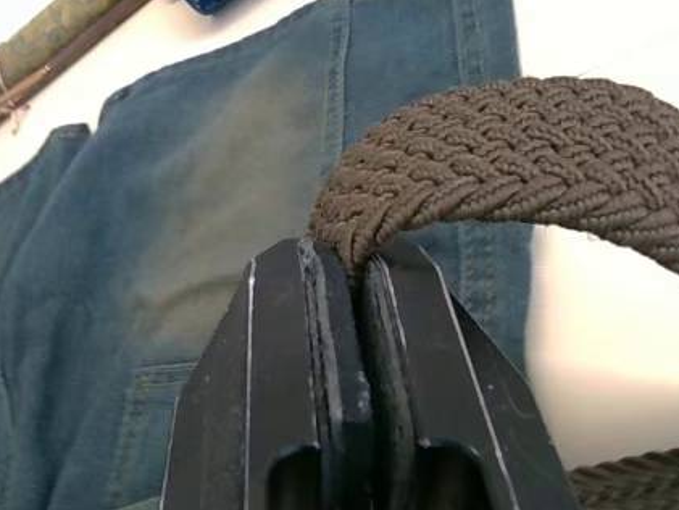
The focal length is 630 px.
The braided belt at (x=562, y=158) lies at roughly 7.8 cm from the camera.
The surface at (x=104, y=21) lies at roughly 50.2 cm from the camera.
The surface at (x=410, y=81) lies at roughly 26.8 cm from the camera.
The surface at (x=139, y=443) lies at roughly 23.2 cm from the camera.
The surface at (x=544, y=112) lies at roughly 8.2 cm from the camera.
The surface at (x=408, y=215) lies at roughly 8.0 cm from the camera.
